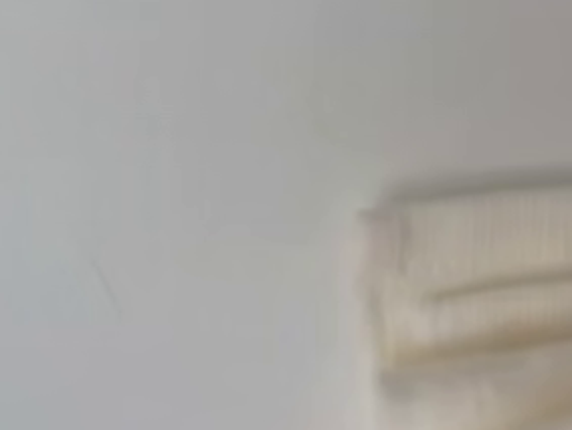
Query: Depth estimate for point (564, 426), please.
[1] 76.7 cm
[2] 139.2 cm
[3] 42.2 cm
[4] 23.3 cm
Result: [4] 23.3 cm
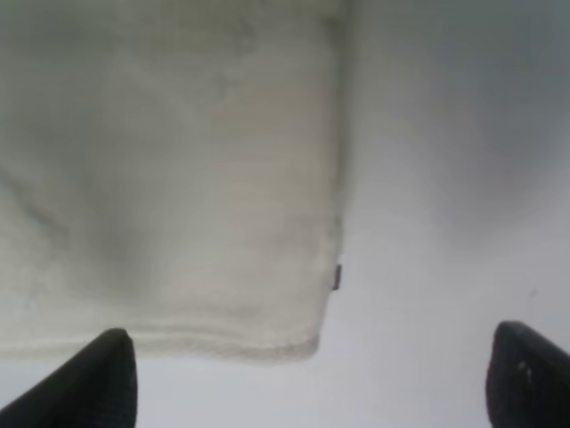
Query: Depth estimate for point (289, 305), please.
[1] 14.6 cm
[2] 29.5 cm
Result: [1] 14.6 cm
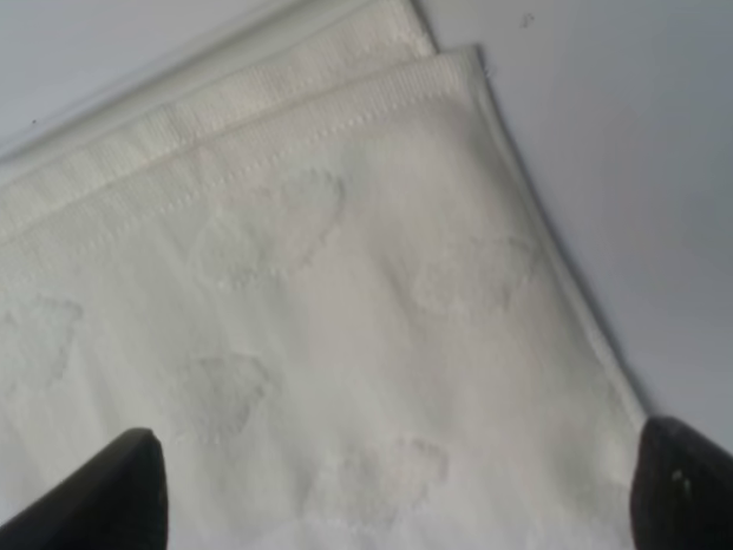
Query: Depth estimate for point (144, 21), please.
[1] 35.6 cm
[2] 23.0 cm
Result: [2] 23.0 cm
